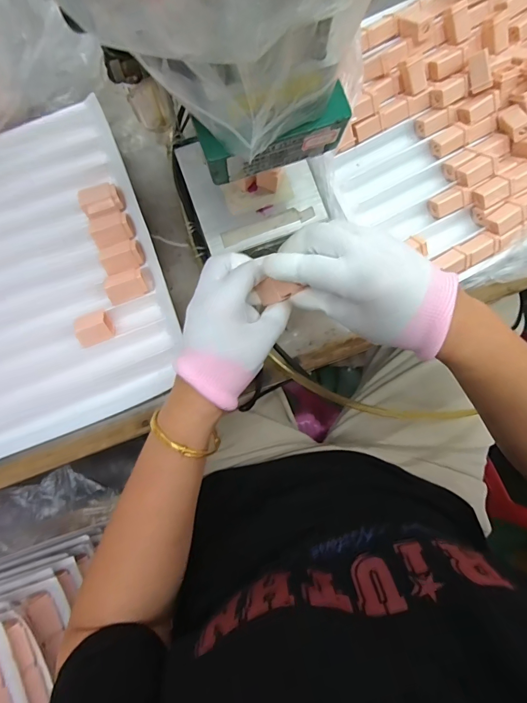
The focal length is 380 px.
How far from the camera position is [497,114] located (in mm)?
403

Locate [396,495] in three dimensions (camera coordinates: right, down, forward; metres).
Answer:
(0.139, 0.148, 0.404)

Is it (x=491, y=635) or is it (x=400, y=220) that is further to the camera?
(x=400, y=220)

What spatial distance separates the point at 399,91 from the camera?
16.30 inches

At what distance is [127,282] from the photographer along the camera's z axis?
365 mm

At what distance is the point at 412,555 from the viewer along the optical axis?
10.59 inches

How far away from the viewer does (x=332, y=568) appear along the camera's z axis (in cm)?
28.1

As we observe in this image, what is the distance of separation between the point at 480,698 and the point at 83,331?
0.372 m

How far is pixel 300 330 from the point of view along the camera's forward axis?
415 mm

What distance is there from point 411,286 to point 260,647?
9.09 inches

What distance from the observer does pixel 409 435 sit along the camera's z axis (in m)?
0.482

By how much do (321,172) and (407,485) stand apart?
34.2 centimetres

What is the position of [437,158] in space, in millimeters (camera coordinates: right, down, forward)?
(195, -217, 420)

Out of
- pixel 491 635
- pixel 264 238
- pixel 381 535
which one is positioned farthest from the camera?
pixel 264 238

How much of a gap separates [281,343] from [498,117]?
0.337 metres

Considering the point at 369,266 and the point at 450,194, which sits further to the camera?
the point at 450,194

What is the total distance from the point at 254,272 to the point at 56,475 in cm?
46.4

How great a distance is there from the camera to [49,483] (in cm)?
55.9

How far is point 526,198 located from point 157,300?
0.399 m

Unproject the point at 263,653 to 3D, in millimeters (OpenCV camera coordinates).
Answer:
(0, 170, 223)

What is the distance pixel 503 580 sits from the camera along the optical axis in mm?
246

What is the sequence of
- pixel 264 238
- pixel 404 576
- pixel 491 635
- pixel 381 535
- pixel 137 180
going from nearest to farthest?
pixel 491 635 → pixel 404 576 → pixel 381 535 → pixel 264 238 → pixel 137 180

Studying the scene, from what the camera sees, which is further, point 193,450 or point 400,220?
point 400,220
